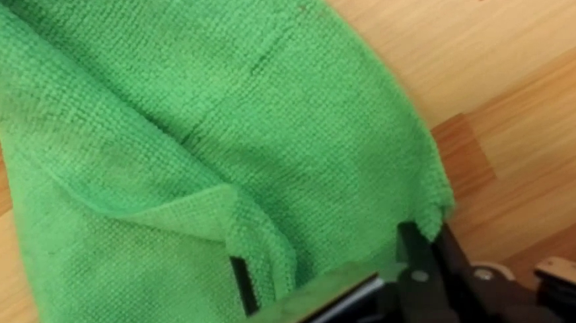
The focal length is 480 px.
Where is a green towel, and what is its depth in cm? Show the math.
Pixel: (214, 135)
Edge pixels: (14, 206), (410, 105)
Apparent span = √((410 − 14)² + (206 − 105)²) = 409 px
Actual span ≈ 15.9 cm
Depth = focal length × actual span / apparent span = 480 × 15.9 / 409 = 18.7 cm
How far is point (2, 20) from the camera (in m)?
0.16
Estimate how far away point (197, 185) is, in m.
0.18
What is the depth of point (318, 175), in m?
0.18
